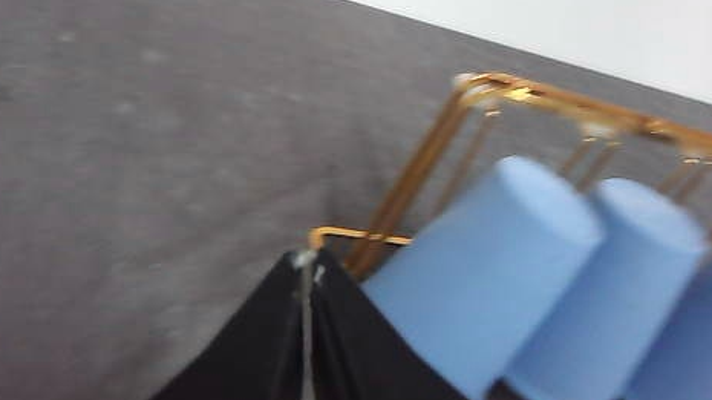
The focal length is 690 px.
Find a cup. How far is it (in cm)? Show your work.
Position in the image: (481, 276)
Edge pixels: (442, 213), (541, 320)
Apparent size = sqrt((541 - 442)**2 + (320 - 213)**2) = 146 px
Actual size ~ 6.7 cm
Distance = focal length * actual size / apparent size = 690 * 6.7 / 146 = 31.7 cm
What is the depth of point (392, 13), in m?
0.802
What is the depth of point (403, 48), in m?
0.741
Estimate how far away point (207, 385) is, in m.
0.080
